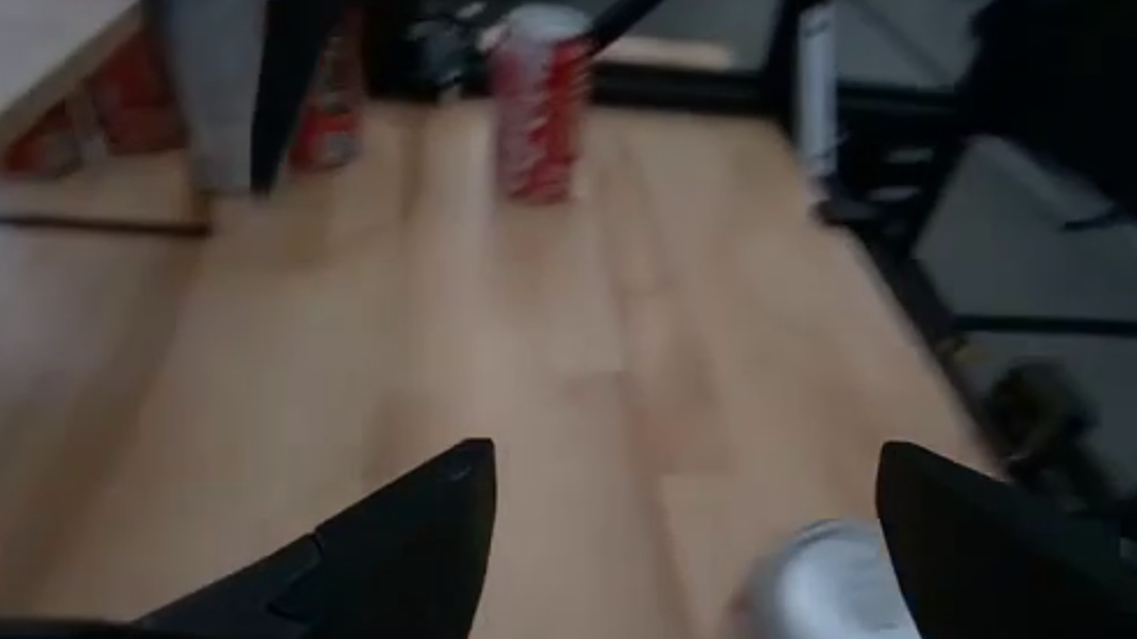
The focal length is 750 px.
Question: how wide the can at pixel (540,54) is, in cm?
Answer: ~6.1 cm

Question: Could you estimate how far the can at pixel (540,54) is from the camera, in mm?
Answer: ~480 mm

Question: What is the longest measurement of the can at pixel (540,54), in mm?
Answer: ~131 mm

